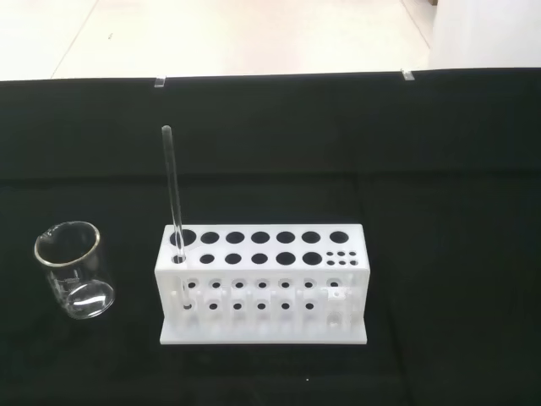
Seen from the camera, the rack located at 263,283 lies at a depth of 22.1 in.
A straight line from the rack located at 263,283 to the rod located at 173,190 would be 5.7 in long.
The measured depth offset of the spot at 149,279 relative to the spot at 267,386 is 4.3 in.
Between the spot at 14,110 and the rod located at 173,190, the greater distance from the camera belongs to the spot at 14,110.
